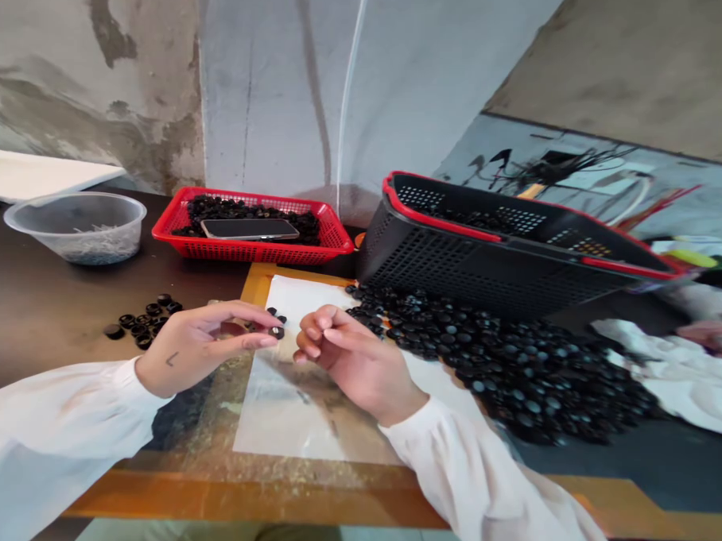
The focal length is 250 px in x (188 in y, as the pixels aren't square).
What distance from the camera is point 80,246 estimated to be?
244 mm

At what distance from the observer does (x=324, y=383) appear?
0.272m

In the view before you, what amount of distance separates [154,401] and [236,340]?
8.3cm

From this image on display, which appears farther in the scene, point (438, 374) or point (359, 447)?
point (438, 374)

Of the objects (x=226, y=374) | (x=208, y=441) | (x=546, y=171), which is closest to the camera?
(x=208, y=441)

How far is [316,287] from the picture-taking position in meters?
0.399

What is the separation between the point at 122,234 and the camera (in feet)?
0.974

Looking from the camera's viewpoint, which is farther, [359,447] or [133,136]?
[133,136]

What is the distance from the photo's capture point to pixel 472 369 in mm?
363

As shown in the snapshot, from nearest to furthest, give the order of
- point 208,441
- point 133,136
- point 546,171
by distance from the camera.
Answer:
point 208,441 < point 133,136 < point 546,171

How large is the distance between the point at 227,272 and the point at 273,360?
0.724 ft

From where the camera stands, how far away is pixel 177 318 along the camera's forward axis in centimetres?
16.9

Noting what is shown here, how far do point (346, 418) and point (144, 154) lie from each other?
0.810m

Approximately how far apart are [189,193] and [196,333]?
406 millimetres

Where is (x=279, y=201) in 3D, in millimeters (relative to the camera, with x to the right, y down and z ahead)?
(-169, -196, 514)

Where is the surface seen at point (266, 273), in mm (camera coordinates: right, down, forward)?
(-154, 6, 392)

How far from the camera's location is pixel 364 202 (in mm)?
606

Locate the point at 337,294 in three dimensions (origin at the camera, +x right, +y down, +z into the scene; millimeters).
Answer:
(-38, 52, 406)

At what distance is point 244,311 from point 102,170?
703 millimetres

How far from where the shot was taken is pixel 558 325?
0.531m

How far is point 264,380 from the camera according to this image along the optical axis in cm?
24.9

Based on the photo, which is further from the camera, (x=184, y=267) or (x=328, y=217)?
(x=328, y=217)

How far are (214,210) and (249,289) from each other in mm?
233
